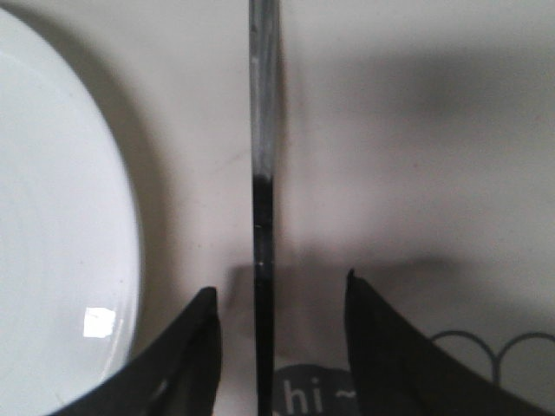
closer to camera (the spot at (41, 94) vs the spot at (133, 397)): spot at (133, 397)
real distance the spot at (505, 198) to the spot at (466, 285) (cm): 3
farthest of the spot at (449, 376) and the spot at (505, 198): spot at (505, 198)
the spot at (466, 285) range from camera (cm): 13
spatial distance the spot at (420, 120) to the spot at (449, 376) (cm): 8
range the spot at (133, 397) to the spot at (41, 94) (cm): 11
